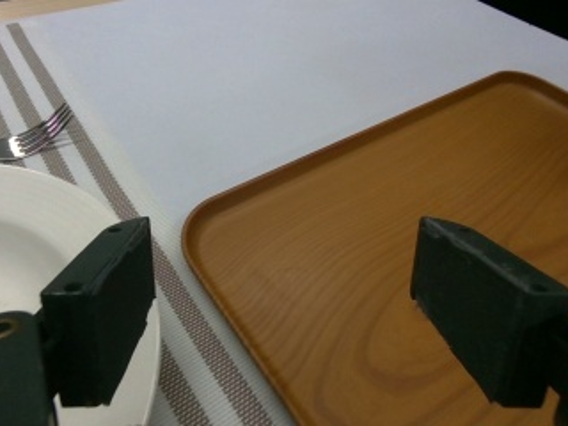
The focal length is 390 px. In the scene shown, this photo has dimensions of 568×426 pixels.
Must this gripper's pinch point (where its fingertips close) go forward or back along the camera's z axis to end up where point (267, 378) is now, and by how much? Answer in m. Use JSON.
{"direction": "forward", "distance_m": 0.058}

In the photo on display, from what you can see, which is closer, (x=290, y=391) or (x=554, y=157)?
(x=290, y=391)

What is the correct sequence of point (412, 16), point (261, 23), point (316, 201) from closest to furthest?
point (316, 201)
point (261, 23)
point (412, 16)

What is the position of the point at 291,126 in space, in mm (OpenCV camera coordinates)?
(6, -70, 315)

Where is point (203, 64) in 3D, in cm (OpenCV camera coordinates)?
(-7.6, -13.9, 35.7)

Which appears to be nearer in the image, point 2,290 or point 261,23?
point 2,290

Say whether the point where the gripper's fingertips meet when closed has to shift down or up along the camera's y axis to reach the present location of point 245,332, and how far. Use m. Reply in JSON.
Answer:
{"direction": "down", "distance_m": 0.052}

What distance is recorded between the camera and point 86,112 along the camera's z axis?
0.942 ft

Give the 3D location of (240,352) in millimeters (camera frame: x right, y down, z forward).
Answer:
(-21, 66, 182)

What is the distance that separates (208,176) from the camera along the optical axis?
0.264m

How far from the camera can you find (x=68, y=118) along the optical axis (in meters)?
0.279

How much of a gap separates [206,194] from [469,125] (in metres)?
0.235

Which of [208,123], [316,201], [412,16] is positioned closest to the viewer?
[316,201]

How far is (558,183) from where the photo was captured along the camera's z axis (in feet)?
0.987

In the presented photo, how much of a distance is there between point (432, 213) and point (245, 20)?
307 mm

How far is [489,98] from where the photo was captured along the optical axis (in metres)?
0.375

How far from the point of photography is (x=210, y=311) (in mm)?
193

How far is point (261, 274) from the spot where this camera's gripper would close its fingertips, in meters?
0.106

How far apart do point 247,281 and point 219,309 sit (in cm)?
2.6

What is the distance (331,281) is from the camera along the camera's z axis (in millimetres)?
220

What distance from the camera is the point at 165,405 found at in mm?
166

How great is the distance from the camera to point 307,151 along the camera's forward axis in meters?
0.298

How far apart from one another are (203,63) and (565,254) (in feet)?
1.049

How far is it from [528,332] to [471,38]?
0.506m

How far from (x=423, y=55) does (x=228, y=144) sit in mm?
270

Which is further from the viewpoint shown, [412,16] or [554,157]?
[412,16]

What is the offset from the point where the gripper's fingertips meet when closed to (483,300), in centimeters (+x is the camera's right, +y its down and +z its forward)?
(3.9, 1.0, -3.6)
